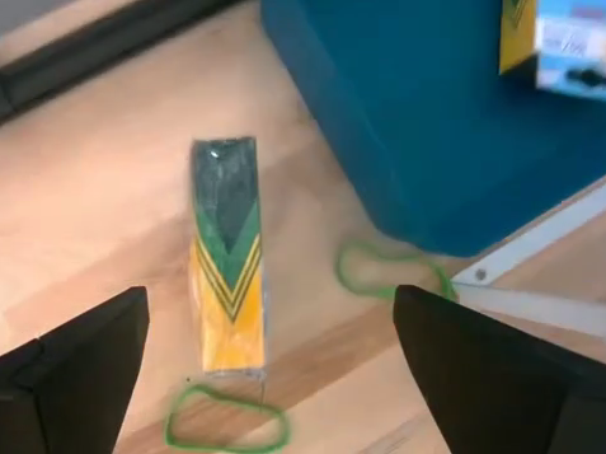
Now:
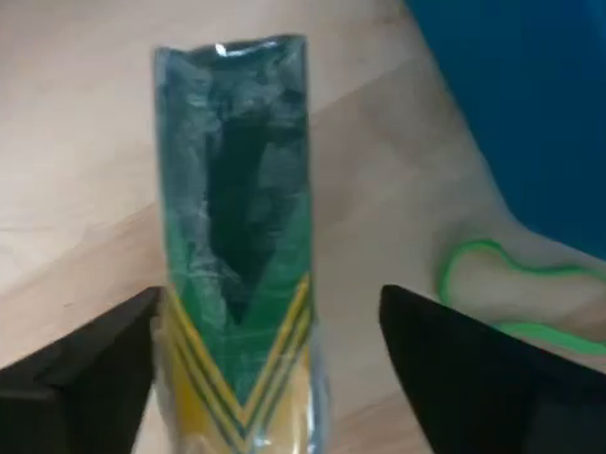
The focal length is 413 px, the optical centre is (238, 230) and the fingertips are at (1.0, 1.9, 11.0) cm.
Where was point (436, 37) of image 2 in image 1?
[325, 130]
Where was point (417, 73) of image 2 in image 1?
[317, 148]
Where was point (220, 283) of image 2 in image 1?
[222, 236]
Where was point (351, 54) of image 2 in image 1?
[281, 138]
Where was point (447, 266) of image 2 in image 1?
[340, 258]
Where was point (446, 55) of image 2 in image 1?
[331, 140]
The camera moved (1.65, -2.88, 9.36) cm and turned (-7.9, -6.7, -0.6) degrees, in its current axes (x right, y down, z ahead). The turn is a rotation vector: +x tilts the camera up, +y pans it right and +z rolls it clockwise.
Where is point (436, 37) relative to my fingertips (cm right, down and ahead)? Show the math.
Match in image 1: (325, 130)
Lens distortion: small
With the camera's turn undone = (325, 130) rotated by (7.9, 6.7, 0.6) degrees = (384, 64)
Disparity in x = 384 - 436 = -52 px
Pixels from centre = 384 - 238 = 146 px
Depth = (focal length * move right - pixels from centre * move ahead) / disparity = (413 * 1.65 - 146 * 9.36) / (-52) = (681.45 - 1366.56) / (-52) = -685.11 / (-52) = 13.2 cm
Right of the camera = (x - centre x) * depth / focal length = (436 - 238) * 13.2 / 413 = 6.3 cm
Down from the camera = (y - centre y) * depth / focal length = (37 - 230) * 13.2 / 413 = -6.2 cm
Offset = (right, down, depth) - fingertips = (6.3, -6.2, 13.2) - (1.0, 1.9, 11.0) = (5.3, -8.1, 2.2) cm
Between the fingers? no
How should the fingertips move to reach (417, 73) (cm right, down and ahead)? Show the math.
Match in image 1: (317, 148)
Lens distortion: small
With the camera's turn undone = (317, 148) rotated by (7.9, 6.7, 0.6) degrees = (374, 84)
Disparity in x = 374 - 417 = -43 px
Pixels from centre = 374 - 238 = 136 px
Depth = (focal length * move right - pixels from centre * move ahead) / disparity = (413 * 1.65 - 136 * 9.36) / (-43) = (681.45 - 1272.96) / (-43) = -591.51 / (-43) = 13.8 cm
Right of the camera = (x - centre x) * depth / focal length = (417 - 238) * 13.8 / 413 = 6.0 cm
Down from the camera = (y - centre y) * depth / focal length = (73 - 230) * 13.8 / 413 = -5.2 cm
Offset = (right, down, depth) - fingertips = (6.0, -5.2, 13.8) - (1.0, 1.9, 11.0) = (5.0, -7.1, 2.8) cm
Between the fingers? no
